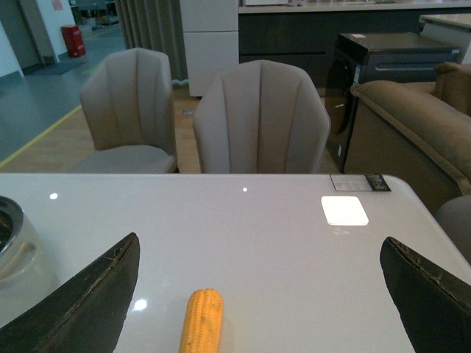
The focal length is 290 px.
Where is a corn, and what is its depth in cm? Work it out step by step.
Location: (202, 321)
Edge pixels: (185, 319), (222, 324)
Size in the image = sqrt((222 - 185)**2 + (324 - 319)**2) = 37 px
True size ~ 4.9 cm
Distance from the camera = focal length * true size / size in the image = 290 * 4.9 / 37 = 38.4 cm
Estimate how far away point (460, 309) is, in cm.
6.9
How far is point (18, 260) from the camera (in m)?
0.390
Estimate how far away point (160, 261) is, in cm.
53.7
